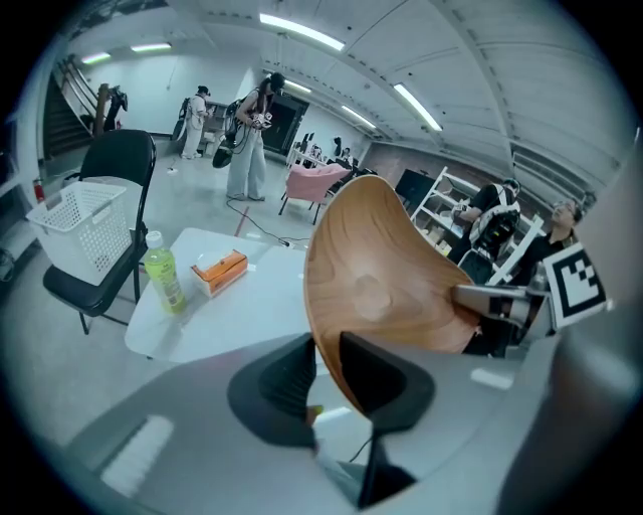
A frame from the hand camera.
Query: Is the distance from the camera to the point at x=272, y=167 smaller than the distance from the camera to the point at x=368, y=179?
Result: no
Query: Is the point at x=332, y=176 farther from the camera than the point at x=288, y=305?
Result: yes
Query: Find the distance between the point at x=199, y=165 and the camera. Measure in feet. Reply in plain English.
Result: Its depth is about 6.8 feet.
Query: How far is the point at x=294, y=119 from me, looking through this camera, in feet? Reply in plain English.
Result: About 14.4 feet from the camera.
